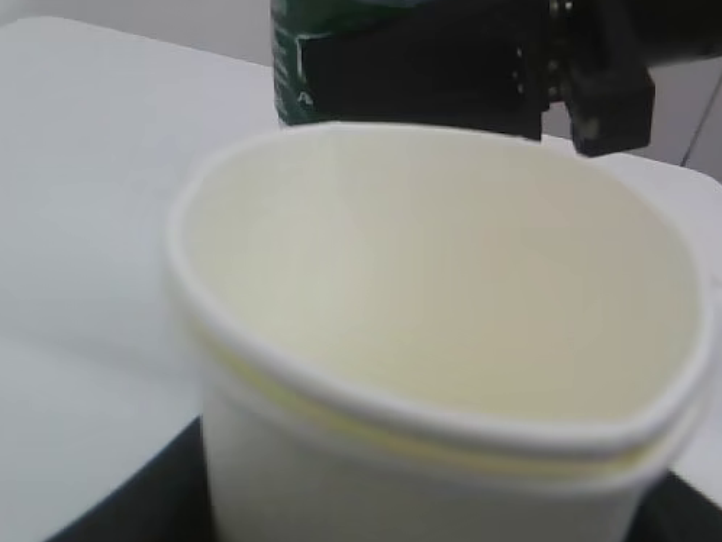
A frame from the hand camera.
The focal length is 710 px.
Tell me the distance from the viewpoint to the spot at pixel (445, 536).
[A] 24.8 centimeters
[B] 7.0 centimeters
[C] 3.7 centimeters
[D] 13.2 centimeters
[B]
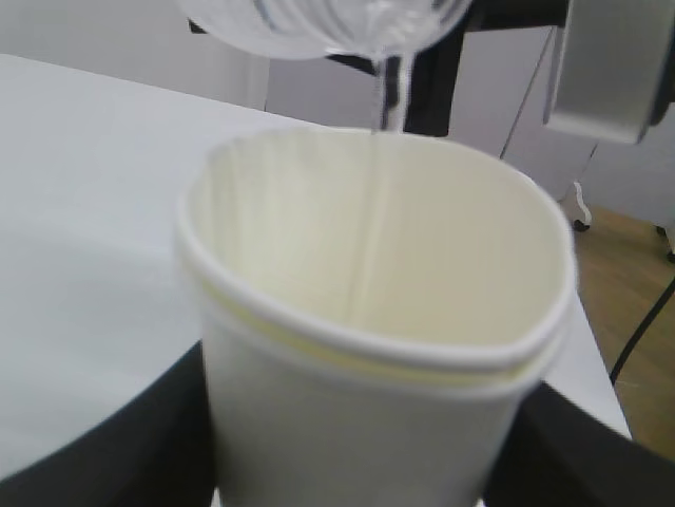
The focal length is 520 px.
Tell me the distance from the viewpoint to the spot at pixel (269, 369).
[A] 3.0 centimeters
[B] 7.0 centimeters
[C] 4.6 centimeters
[B]
